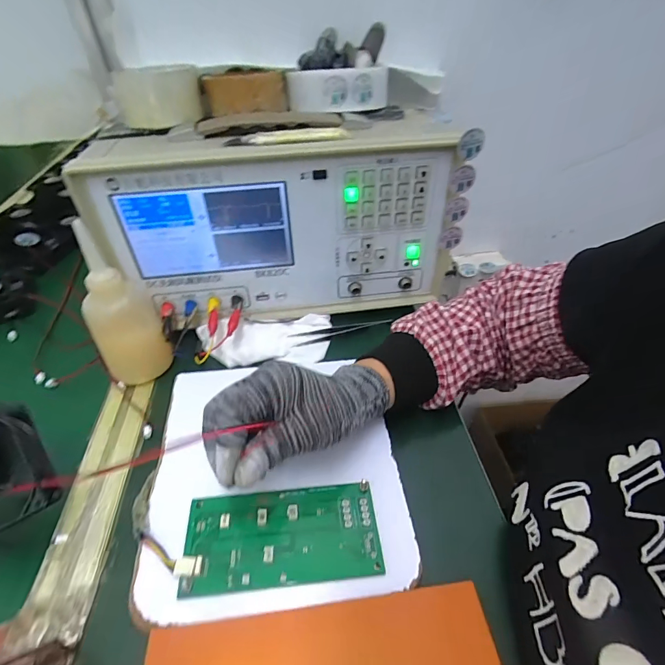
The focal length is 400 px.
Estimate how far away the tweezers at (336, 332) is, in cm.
45.5
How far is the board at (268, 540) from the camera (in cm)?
28.1
